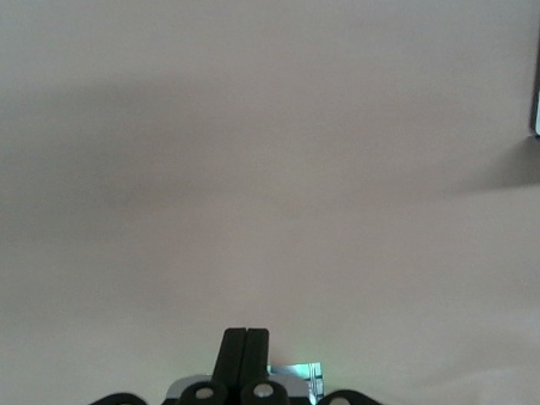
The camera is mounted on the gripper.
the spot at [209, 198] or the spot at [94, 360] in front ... the spot at [209, 198]
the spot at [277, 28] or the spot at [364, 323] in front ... the spot at [277, 28]
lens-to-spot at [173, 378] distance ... 70 centimeters
